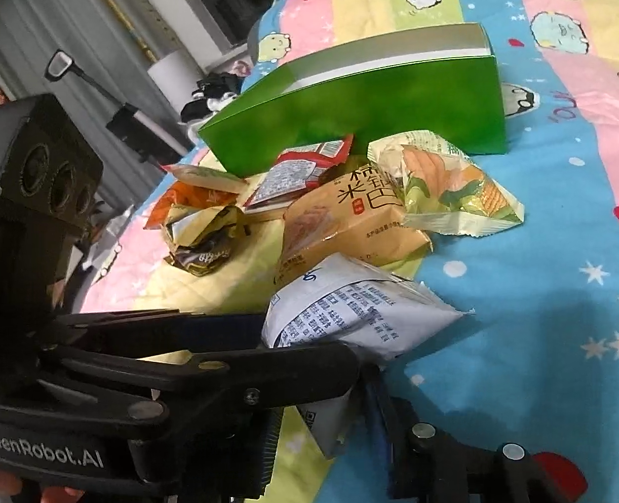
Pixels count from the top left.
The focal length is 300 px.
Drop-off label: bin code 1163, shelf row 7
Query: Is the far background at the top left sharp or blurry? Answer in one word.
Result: Blurry
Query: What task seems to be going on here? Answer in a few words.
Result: Picking up snack packets
Query: distance camera the pale yellow packet at <453, 190>
Give it in millimetres. Just the number.
Result: 139
Query: Give me the depth of the cartoon-print quilt at <547, 279>. Give it in millimetres. Just the number.
Result: 109
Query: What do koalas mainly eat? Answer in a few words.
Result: Mostly eucalyptus leaves
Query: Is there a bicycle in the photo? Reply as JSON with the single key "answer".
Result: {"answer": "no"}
Query: Between the pale yellow packet at <453, 190> and the cartoon-print quilt at <547, 279>, what's the distance, in millimetres? Just the number.
Result: 64
Query: depth from camera for the surface at <319, 121>
Give it in millimetres. Just the number.
Result: 222
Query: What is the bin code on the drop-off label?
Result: The bin code is 1163.
